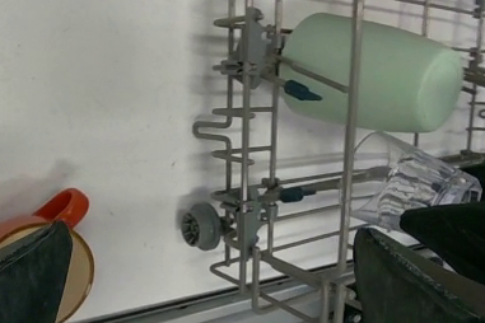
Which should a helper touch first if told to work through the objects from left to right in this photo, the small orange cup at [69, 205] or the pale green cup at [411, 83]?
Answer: The small orange cup.
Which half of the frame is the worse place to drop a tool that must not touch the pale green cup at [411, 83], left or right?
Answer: Right.
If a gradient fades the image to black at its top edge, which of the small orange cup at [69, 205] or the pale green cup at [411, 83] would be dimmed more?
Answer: The pale green cup.
